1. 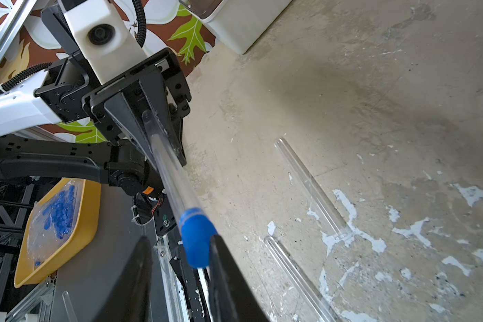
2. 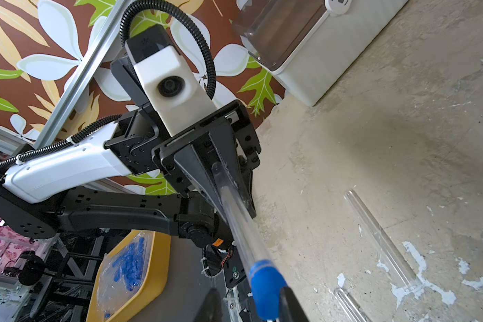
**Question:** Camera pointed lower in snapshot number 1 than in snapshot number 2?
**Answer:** yes

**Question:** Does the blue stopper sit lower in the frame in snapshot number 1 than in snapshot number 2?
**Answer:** no

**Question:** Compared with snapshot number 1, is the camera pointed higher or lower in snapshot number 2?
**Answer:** higher

